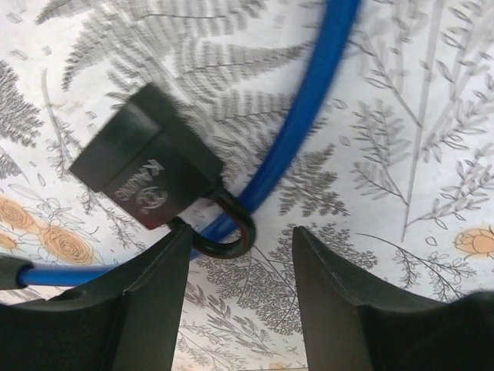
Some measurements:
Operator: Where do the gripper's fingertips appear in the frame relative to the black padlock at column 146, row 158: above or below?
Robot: below
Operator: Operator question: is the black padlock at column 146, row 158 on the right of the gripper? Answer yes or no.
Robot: no
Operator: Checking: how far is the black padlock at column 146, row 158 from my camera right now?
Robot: ~13.2 centimetres
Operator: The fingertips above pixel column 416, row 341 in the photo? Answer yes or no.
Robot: yes
